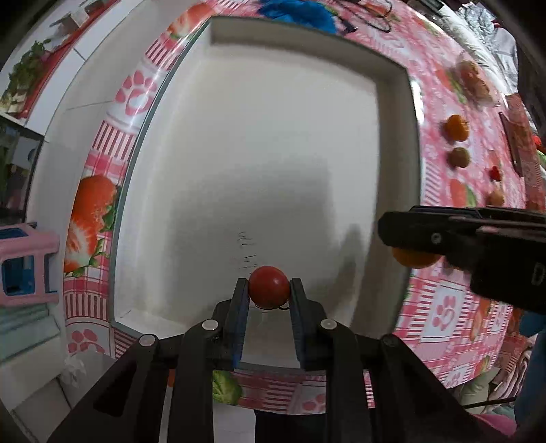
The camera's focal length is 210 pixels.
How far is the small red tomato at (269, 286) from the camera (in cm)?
12.2
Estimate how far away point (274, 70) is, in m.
0.152
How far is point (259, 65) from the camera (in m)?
0.151
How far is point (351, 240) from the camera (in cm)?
15.4
